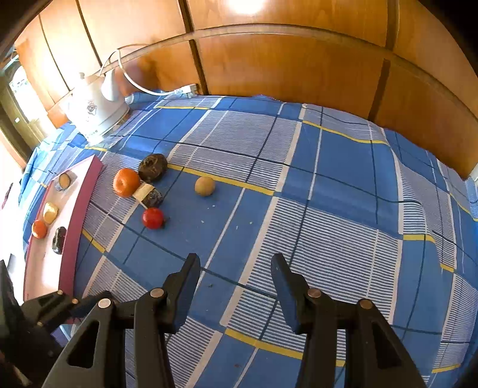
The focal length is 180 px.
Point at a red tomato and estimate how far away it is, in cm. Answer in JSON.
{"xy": [153, 217], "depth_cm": 19.4}
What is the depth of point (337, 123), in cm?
26.4
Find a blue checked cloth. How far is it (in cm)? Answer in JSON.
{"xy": [362, 212], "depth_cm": 18.2}
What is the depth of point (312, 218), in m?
0.189
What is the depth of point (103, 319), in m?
0.051
